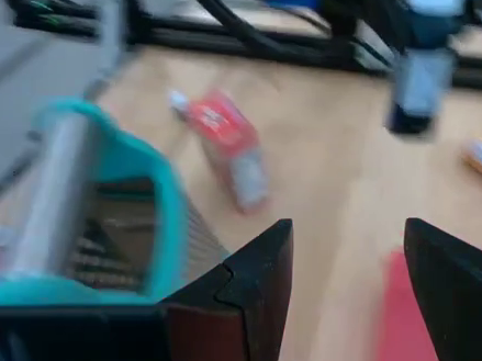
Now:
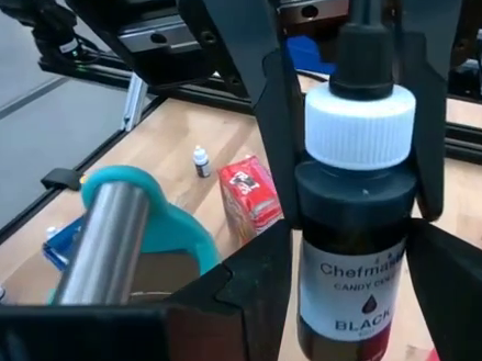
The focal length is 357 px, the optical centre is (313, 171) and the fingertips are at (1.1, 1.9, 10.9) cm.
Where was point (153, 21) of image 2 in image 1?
out of view
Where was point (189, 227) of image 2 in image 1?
[144, 153]
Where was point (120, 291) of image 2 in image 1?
[78, 220]
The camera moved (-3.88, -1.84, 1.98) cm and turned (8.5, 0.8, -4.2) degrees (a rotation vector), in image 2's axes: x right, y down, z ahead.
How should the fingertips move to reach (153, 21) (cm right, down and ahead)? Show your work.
Same point in image 1: out of view, so can't triangulate
Estimated depth ~ 12.8 cm
Right of the camera = (x - centre x) * depth / focal length = (153 - 313) * 12.8 / 357 = -5.7 cm
Down from the camera = (y - centre y) * depth / focal length = (21 - 171) * 12.8 / 357 = -5.4 cm
From the fingertips = (right, down, depth) - fingertips = (-5.7, -5.4, 12.8) - (1.1, 1.9, 10.9) = (-6.8, -7.3, 1.9) cm
Between the fingers? no
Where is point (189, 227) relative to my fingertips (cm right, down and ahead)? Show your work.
Same point in image 1: (144, 153)
Lens distortion: small
Corrected for the turn = (144, 153) rotated by (-8.5, -0.8, 4.2) degrees = (138, 193)
Parallax in x = 138 - 189 = -51 px
Pixels from centre = 138 - 313 = -175 px
Depth = (focal length * move right - pixels from centre * move ahead) / parallax = (357 * (-3.88) - (-175) * 1.98) / (-51) = (-1385.16 - (-346.5)) / (-51) = -1038.66 / (-51) = 20.4 cm
Right of the camera = (x - centre x) * depth / focal length = (189 - 313) * 20.4 / 357 = -7.1 cm
Down from the camera = (y - centre y) * depth / focal length = (227 - 171) * 20.4 / 357 = 3.2 cm
From the fingertips = (right, down, depth) - fingertips = (-7.1, 3.2, 20.4) - (1.1, 1.9, 10.9) = (-8.2, 1.3, 9.5) cm
Between the fingers? no
